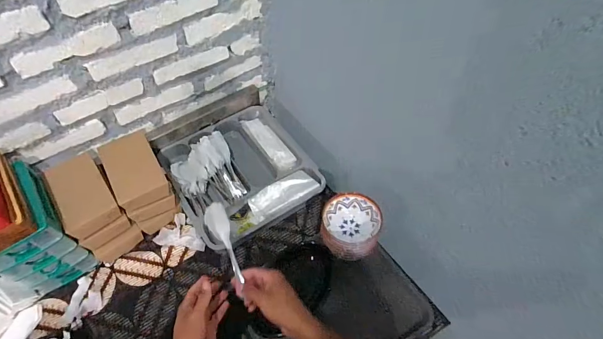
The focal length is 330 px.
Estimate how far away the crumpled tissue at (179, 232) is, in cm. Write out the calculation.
Opposite edges: (153, 241), (203, 241)
True span ≈ 12.2 cm
Span in the image = 203 − 153 = 50 px
Depth = focal length × true span / span in the image = 330 × 12.2 / 50 = 80.5 cm
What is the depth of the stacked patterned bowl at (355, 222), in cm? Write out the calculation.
Opposite edges: (351, 192), (351, 260)
True span ≈ 14.5 cm
Span in the image = 260 − 192 = 68 px
Depth = focal length × true span / span in the image = 330 × 14.5 / 68 = 70.4 cm
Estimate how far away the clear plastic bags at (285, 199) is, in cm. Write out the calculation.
Opposite edges: (253, 218), (321, 183)
True span ≈ 18.5 cm
Span in the image = √((321 − 253)² + (218 − 183)²) = 76 px
Depth = focal length × true span / span in the image = 330 × 18.5 / 76 = 80.3 cm
